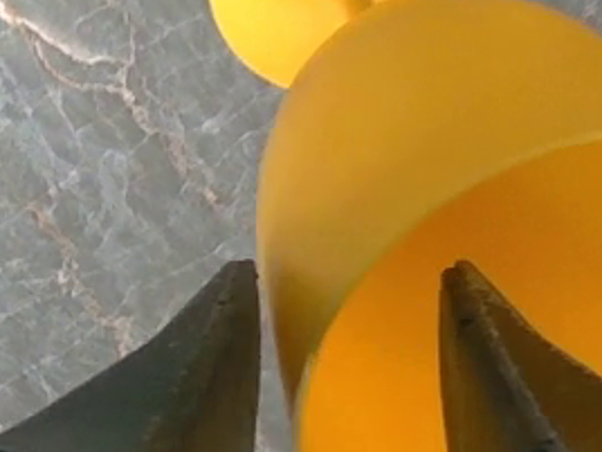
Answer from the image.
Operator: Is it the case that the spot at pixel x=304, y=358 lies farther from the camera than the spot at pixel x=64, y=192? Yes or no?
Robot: no
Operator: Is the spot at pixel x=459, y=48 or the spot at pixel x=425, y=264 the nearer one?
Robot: Pretty sure it's the spot at pixel x=459, y=48.
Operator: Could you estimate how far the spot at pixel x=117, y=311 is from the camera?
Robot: About 0.326 meters from the camera.
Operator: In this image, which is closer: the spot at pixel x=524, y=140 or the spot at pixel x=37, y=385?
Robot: The spot at pixel x=524, y=140 is in front.
